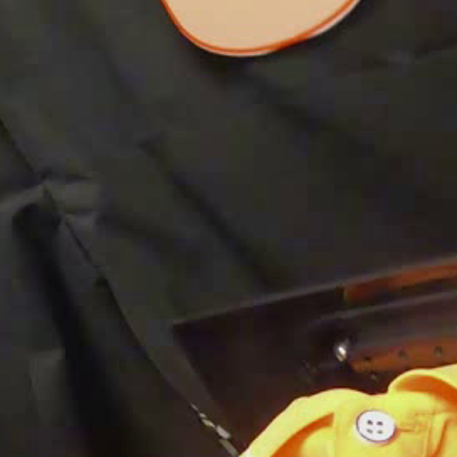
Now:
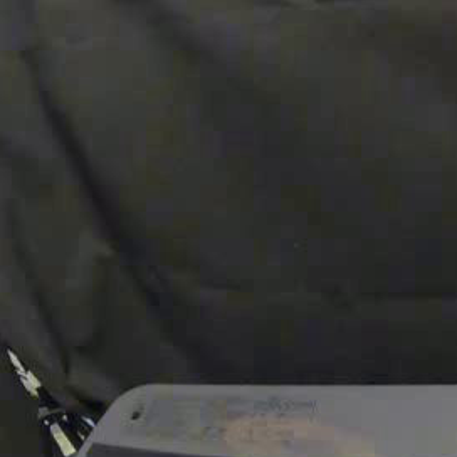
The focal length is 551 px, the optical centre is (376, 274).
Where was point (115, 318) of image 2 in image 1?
[285, 362]
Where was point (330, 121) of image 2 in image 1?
out of view
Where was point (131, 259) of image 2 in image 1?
[302, 311]
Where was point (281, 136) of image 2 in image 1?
[418, 188]
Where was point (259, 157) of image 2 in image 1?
[402, 209]
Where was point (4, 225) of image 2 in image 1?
[173, 302]
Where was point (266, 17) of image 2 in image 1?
[371, 79]
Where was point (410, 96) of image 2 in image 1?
out of view
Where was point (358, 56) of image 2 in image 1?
out of view
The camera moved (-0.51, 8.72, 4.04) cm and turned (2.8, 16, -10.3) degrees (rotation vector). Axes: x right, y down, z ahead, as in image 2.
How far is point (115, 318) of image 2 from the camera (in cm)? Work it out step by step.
Same point in image 1: (285, 362)
Lens distortion: too large to triangulate
Depth ~ 78.5 cm
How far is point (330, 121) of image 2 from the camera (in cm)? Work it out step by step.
Same point in image 1: out of view, so can't triangulate
Depth ~ 58.3 cm
